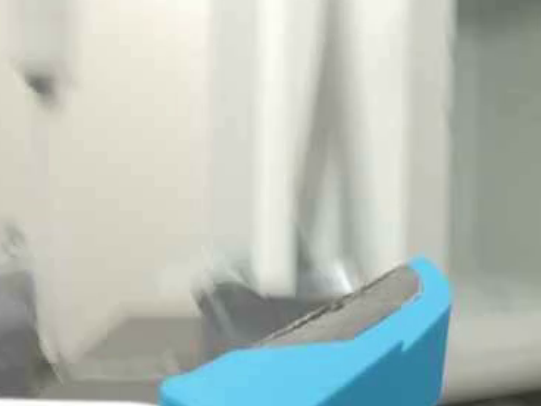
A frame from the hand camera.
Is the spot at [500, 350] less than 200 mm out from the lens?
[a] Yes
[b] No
[b]
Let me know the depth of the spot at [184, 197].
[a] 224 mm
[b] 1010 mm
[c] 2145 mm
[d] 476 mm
[b]
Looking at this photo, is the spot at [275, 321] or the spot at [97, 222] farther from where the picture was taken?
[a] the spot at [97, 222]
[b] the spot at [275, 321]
[a]
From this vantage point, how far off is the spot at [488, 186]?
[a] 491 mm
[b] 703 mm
[b]
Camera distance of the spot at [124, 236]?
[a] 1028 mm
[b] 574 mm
[a]
